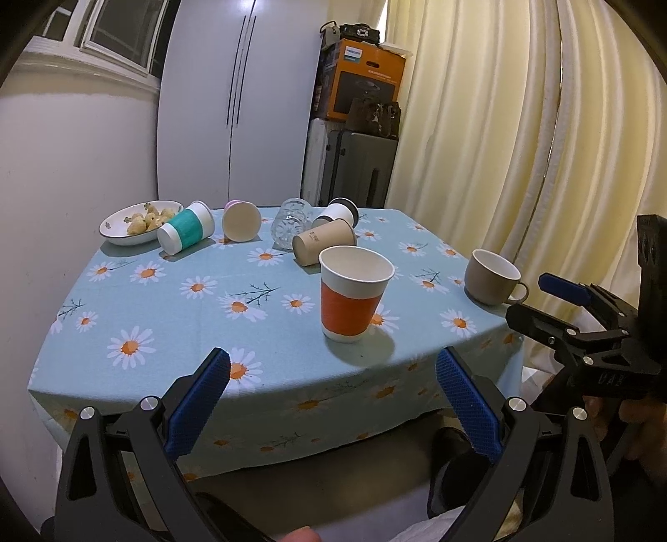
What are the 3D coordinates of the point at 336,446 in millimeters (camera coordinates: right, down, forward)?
(3, 289, 379)

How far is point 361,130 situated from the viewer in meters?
1.215

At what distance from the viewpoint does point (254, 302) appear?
321mm

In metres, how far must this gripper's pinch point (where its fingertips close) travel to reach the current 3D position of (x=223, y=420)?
0.180

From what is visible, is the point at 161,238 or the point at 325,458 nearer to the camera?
the point at 161,238

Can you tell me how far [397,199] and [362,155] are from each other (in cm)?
32.3

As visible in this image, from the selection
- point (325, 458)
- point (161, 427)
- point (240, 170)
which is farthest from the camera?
point (240, 170)

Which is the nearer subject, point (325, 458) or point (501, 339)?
point (501, 339)

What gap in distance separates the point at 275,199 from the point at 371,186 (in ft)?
2.356

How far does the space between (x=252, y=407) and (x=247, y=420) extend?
3.0 centimetres

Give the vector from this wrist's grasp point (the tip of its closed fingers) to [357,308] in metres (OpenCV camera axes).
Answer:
(0.023, -0.005, 0.124)

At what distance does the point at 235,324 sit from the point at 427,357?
23.4 cm

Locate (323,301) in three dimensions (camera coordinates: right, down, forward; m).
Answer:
(-0.012, 0.024, 0.272)

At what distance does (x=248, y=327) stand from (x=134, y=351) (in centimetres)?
14.3

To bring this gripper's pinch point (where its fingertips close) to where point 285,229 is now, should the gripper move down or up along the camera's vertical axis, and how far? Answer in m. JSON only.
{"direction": "up", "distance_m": 0.121}

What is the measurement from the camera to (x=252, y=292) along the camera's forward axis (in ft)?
1.110

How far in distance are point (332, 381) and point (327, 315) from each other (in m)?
0.070

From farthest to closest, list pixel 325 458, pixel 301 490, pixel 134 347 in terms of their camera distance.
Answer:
pixel 325 458 → pixel 301 490 → pixel 134 347

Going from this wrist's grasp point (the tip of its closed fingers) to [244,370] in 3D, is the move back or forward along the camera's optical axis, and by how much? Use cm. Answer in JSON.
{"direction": "forward", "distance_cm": 10.2}

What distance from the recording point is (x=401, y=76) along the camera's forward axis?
3.888ft

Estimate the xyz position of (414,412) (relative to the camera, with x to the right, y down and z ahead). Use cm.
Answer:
(14.7, 24.6, 41.5)

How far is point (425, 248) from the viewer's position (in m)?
0.556

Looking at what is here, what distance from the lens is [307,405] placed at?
25.4 centimetres

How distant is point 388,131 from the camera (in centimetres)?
122.1

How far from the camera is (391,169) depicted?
4.340 ft

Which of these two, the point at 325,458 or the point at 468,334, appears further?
the point at 325,458

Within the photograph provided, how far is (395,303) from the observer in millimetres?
366
